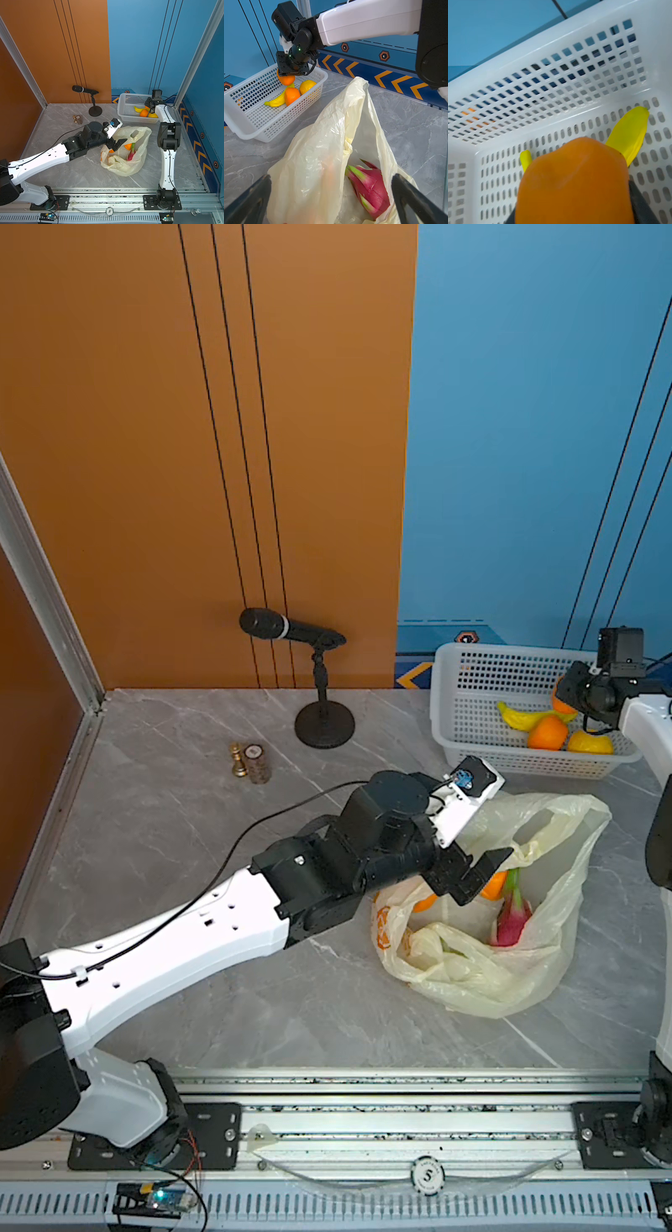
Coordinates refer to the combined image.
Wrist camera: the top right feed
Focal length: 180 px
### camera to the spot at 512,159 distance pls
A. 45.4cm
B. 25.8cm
B.

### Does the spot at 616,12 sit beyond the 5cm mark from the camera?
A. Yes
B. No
A.

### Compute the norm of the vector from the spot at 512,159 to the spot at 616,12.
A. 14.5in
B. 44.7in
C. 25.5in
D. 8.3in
D.

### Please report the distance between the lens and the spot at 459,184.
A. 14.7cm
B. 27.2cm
B.

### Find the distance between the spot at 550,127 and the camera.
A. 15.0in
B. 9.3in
B.

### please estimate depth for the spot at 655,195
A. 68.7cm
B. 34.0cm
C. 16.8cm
C.

